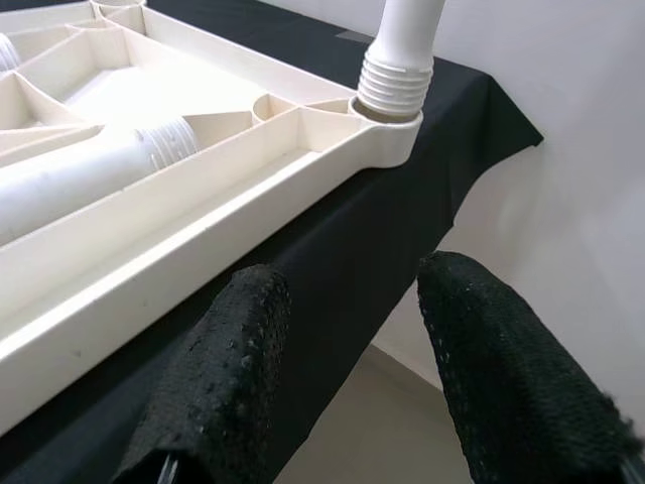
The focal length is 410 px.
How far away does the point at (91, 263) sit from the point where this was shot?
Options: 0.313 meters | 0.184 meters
0.184 meters
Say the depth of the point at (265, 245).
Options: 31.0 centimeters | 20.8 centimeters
20.8 centimeters
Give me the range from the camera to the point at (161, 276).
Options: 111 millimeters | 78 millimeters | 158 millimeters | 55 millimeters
158 millimeters
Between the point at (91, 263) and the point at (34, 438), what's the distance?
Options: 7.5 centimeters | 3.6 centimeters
7.5 centimeters
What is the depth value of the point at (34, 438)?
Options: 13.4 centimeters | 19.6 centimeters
13.4 centimeters
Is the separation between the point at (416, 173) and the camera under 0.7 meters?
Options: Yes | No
Yes
